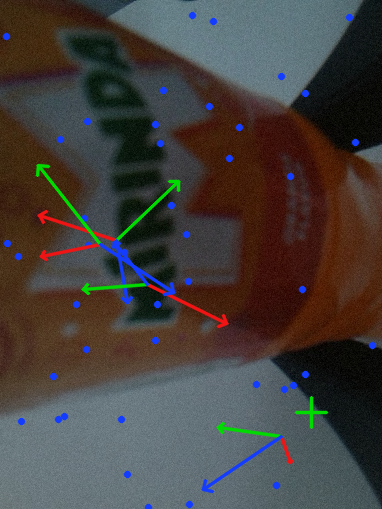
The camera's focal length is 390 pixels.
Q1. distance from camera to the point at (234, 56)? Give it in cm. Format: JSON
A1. {"value_cm": 22}

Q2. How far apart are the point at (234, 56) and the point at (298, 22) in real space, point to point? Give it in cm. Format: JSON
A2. {"value_cm": 4}

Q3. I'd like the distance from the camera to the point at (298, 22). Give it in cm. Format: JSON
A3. {"value_cm": 20}

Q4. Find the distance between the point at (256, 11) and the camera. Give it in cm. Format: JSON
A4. {"value_cm": 22}

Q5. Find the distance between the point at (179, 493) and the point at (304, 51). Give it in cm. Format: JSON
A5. {"value_cm": 25}

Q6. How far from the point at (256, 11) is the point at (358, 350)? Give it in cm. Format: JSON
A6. {"value_cm": 19}

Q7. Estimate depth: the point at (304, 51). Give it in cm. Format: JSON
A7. {"value_cm": 19}

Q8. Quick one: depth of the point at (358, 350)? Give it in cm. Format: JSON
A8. {"value_cm": 10}

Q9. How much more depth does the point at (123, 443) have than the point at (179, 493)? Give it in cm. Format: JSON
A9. {"value_cm": 4}

